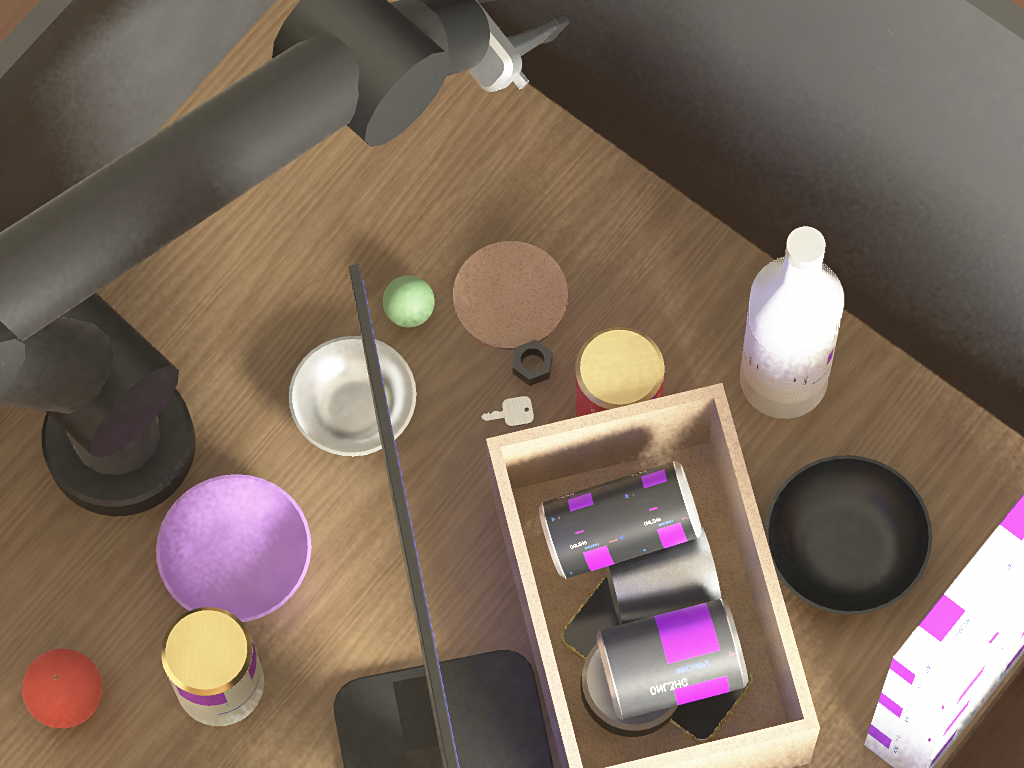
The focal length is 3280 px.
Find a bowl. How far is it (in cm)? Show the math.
Pixel: (848, 534)
Edges: (771, 556), (927, 512)
Apparent size = √((927 − 771)² + (556 − 512)²) = 162 px
Actual size ≈ 13.6 cm
Distance from the camera = focal length × actual size ÷ apparent size = 3280 × 13.6 ÷ 162 = 275.4 cm
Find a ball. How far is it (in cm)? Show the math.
Pixel: (408, 301)
Edges: (390, 283), (426, 319)
Apparent size = √((426 − 390)² + (319 − 283)²) = 51 px
Actual size ≈ 4.4 cm
Distance from the camera = focal length × actual size ÷ apparent size = 3280 × 4.4 ÷ 51 = 283.0 cm
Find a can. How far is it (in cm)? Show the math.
Pixel: (620, 519)
Edges: (547, 542), (691, 497)
Apparent size = √((691 − 547)² + (542 − 497)²) = 151 px
Actual size ≈ 12.3 cm
Distance from the camera = focal length × actual size ÷ apparent size = 3280 × 12.3 ÷ 151 = 267.2 cm
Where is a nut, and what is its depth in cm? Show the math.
Pixel: (528, 351)
Edges: (529, 385), (535, 340)
Apparent size = √((535 − 529)² + (385 − 340)²) = 45 px
Actual size ≈ 4.0 cm
Distance from the camera = focal length × actual size ÷ apparent size = 3280 × 4.0 ÷ 45 = 291.6 cm
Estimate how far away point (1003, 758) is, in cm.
344.2
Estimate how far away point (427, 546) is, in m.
2.779
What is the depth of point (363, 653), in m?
2.748
